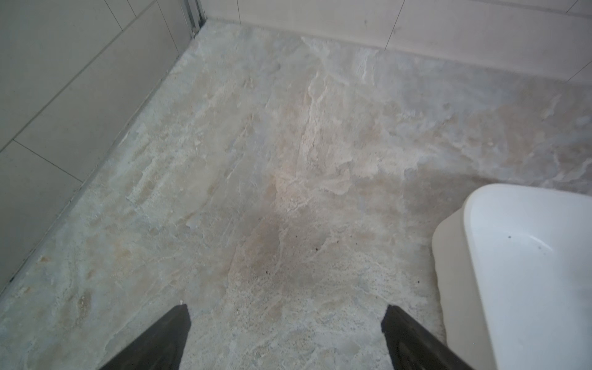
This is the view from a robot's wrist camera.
The point at (236, 95) and the point at (431, 203) differ in depth, and the closer of them is the point at (431, 203).
Measured from the camera, the point at (103, 353) is 0.185 meters away.
From the camera's viewpoint, the closer of the point at (449, 188) and the point at (496, 77) is the point at (449, 188).
The point at (143, 213) appears at a camera distance of 0.238 meters.
